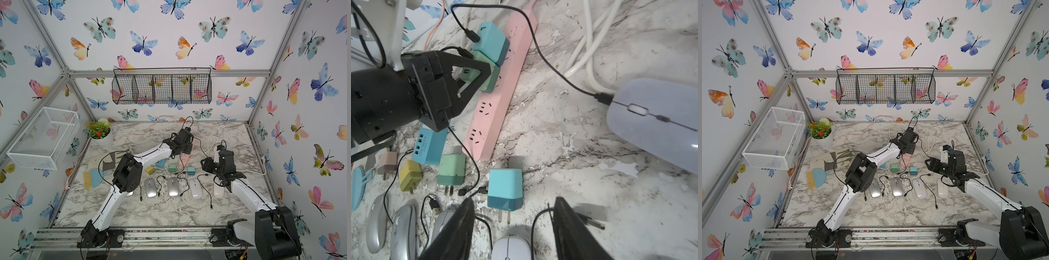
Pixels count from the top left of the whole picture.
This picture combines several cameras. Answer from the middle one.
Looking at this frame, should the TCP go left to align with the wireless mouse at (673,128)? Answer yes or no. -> No
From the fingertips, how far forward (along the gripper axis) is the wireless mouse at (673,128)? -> The forward distance from the fingertips along the gripper's axis to the wireless mouse at (673,128) is 0.049 m.
